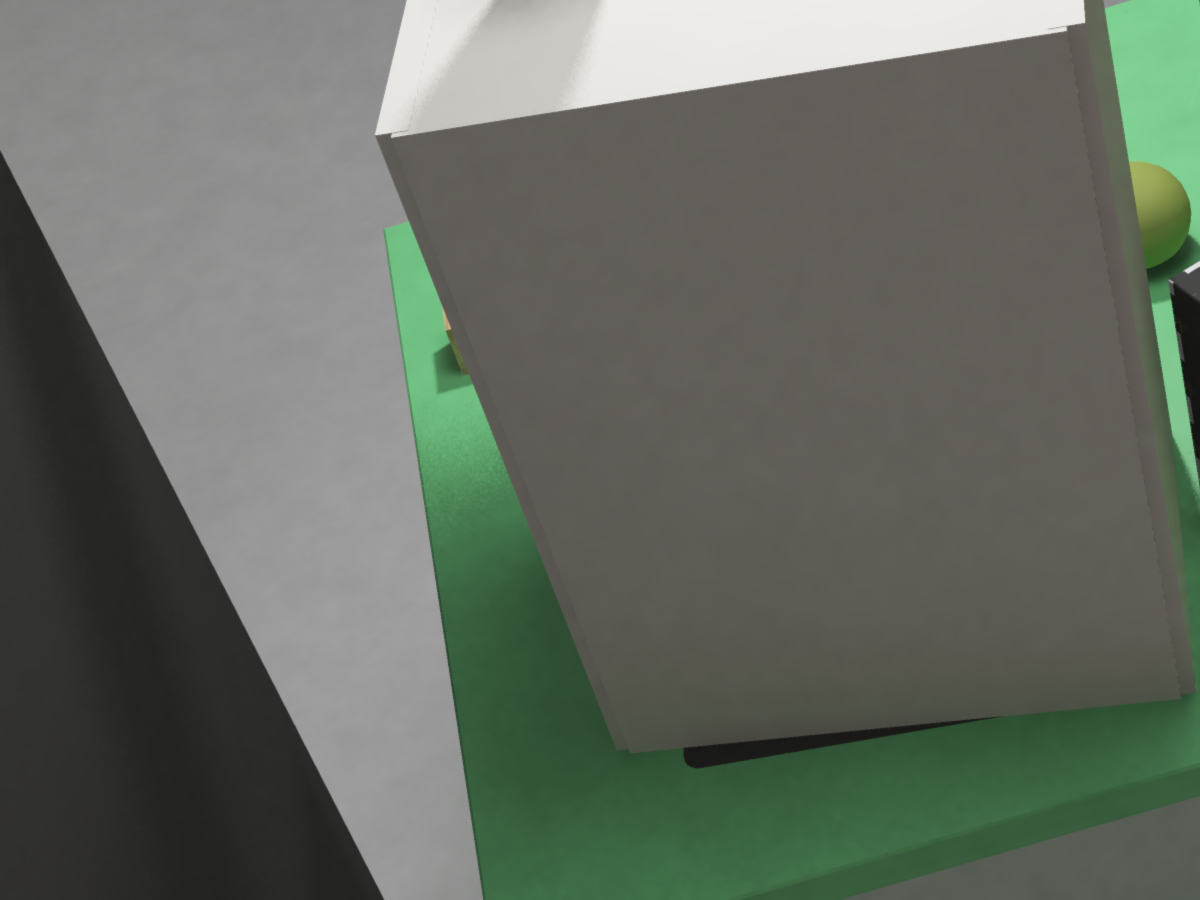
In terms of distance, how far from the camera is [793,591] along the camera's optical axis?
1582 mm

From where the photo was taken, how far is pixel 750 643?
1617 millimetres

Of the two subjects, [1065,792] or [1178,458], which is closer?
[1065,792]

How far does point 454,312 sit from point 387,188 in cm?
229.6

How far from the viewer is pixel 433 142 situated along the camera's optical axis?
4.500 feet

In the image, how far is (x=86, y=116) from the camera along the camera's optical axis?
4055 mm

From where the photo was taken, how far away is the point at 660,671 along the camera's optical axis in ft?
5.386

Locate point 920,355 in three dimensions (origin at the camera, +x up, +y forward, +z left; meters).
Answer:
(0.050, 1.444, -0.171)

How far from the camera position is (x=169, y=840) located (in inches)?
77.42

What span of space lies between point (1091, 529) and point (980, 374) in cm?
13.5

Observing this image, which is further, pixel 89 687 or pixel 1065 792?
pixel 89 687

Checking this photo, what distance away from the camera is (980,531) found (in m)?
1.533

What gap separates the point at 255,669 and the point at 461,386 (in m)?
0.540

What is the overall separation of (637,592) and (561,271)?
0.817 feet

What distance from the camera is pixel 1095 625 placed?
158.0 centimetres

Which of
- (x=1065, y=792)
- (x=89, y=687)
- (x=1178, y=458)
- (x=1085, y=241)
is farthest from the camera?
(x=89, y=687)

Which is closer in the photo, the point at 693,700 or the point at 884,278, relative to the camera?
the point at 884,278

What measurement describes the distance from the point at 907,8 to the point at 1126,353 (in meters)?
0.231

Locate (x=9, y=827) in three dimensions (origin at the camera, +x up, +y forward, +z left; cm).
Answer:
(-22.5, 161.5, 35.2)

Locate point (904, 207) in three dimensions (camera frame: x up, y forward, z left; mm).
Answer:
(123, 1375, -154)

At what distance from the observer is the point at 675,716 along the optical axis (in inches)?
65.74

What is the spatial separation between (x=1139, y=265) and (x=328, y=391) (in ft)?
6.474

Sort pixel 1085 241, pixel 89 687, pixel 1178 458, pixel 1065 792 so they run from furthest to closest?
pixel 89 687
pixel 1178 458
pixel 1065 792
pixel 1085 241
